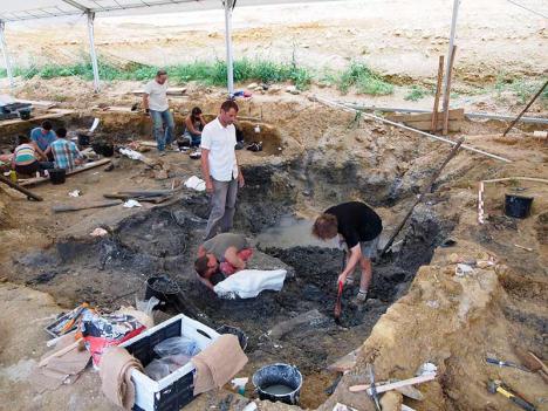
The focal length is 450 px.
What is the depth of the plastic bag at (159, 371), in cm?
350.4
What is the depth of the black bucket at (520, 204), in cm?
564.5
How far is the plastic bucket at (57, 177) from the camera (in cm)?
874.6
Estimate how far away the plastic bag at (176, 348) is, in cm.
371.5
